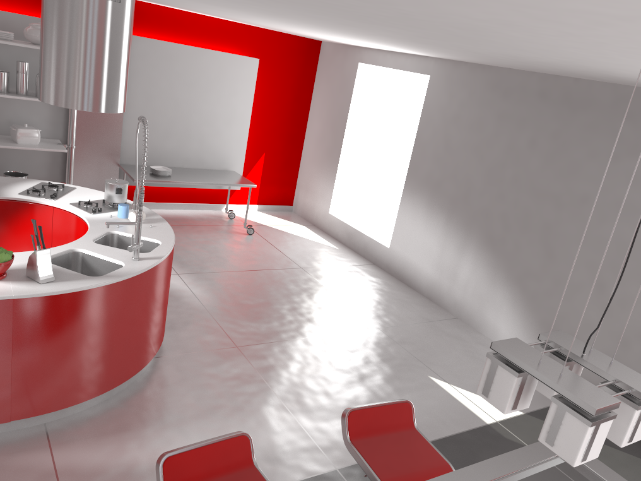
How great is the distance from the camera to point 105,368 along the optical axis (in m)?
3.50

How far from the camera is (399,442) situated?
259 cm

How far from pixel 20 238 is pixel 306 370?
2531mm

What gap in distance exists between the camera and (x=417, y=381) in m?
4.61

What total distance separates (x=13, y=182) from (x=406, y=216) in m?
4.13

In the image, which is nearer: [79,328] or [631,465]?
[79,328]

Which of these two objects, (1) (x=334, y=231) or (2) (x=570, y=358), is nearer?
(2) (x=570, y=358)

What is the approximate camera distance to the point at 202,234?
7066 millimetres

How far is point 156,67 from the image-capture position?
22.2 ft

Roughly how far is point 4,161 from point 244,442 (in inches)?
213

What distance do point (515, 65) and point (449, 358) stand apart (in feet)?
8.75

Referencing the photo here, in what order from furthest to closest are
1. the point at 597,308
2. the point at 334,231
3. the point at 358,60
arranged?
the point at 334,231 > the point at 358,60 > the point at 597,308

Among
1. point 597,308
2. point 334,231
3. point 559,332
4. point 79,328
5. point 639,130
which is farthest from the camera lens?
point 334,231

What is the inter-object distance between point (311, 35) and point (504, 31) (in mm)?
4863

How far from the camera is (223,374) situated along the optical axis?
418cm

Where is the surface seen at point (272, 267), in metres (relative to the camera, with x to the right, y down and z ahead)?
(-0.55, 0.32, 6.43)

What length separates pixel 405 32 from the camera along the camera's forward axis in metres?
3.63

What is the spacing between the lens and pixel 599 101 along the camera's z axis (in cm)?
470

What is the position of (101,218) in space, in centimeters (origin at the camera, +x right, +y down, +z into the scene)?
(-169, -17, 432)

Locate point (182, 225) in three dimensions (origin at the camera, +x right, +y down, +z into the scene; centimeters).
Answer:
(-180, -20, 727)

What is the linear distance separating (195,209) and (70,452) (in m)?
5.13

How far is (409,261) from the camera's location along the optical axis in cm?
666

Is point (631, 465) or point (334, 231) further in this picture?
point (334, 231)
